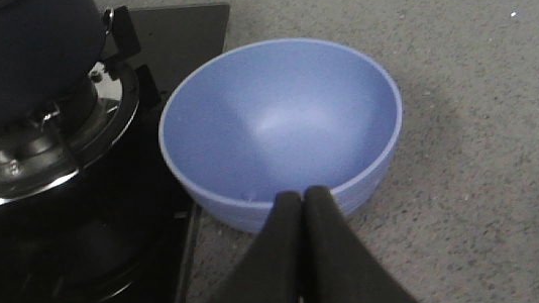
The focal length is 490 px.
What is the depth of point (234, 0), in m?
0.555
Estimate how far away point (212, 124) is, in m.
0.356
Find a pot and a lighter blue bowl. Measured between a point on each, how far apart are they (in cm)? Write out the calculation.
Pot: pixel (41, 30), depth ≈ 31.5 cm
Lighter blue bowl: pixel (295, 114), depth ≈ 38.4 cm
Difference in the image plane ≈ 16.8 cm
Depth difference = 38.4 - 31.5 = 6.9 cm
Total distance = √(difference in the image plane² + depth difference²) = √(16.8² + 6.9²) = 18.2 cm
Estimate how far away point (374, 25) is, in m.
0.497
